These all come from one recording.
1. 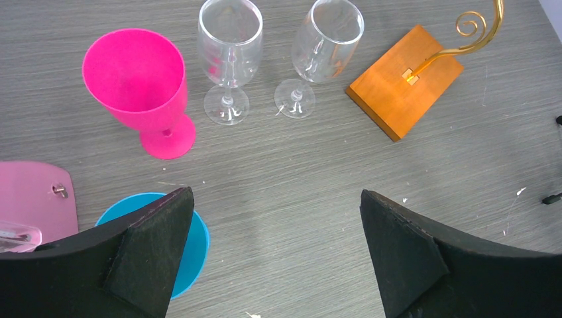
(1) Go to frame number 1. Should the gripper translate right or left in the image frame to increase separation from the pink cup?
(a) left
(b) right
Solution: b
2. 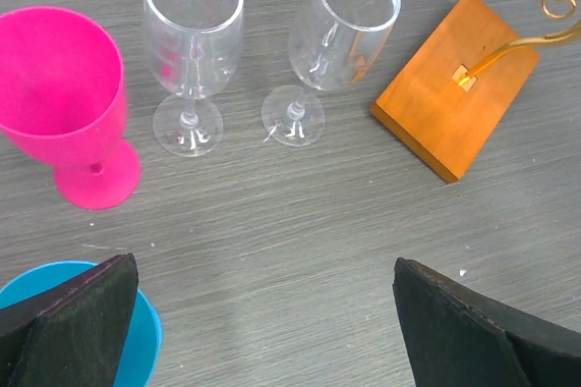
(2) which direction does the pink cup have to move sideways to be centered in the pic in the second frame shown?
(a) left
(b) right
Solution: b
